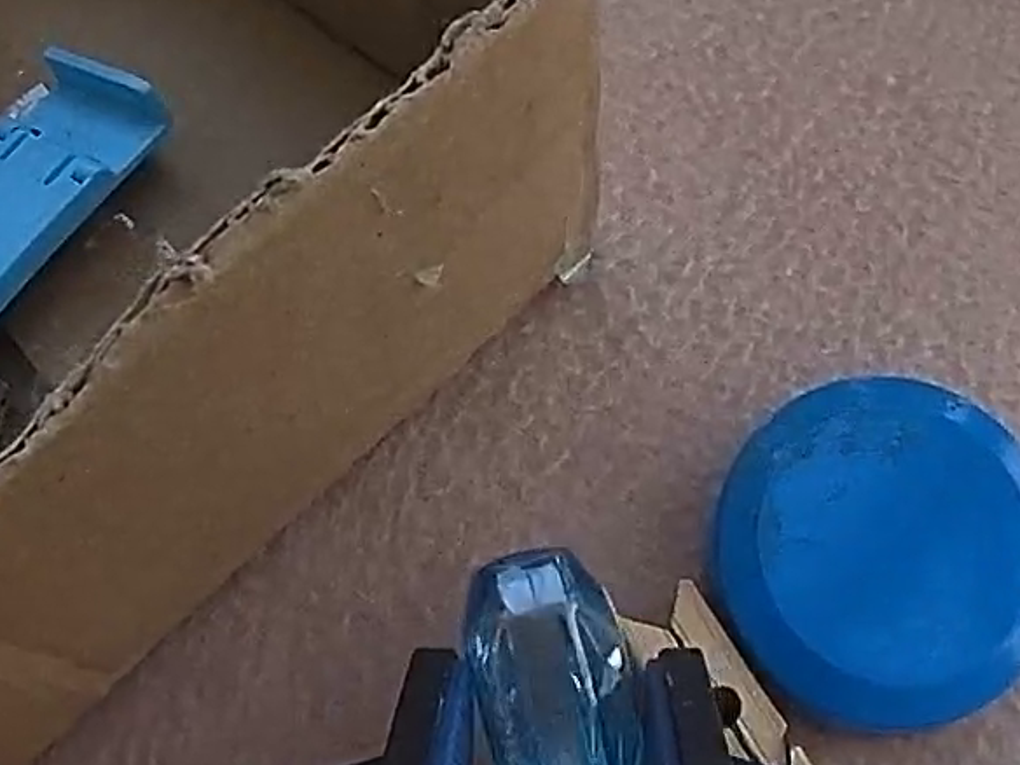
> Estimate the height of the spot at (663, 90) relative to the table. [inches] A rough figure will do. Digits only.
0
